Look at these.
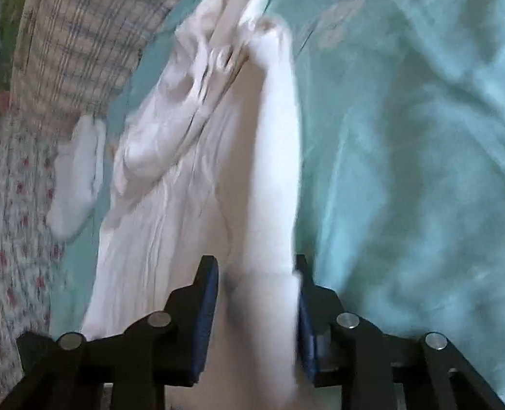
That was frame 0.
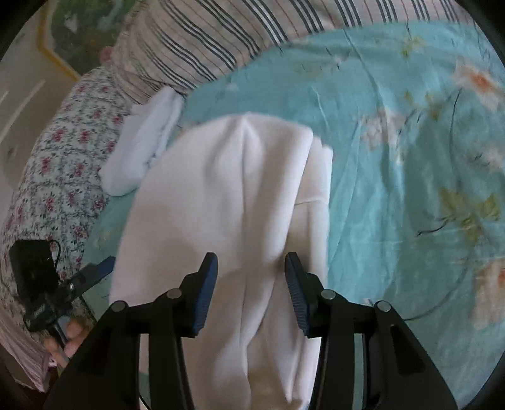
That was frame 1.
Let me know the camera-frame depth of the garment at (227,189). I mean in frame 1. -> 16.6 cm
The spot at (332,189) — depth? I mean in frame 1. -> 18.2 cm
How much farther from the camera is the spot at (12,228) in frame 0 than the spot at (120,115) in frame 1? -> 12.6 cm
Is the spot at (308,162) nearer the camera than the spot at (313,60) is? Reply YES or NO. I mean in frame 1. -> YES
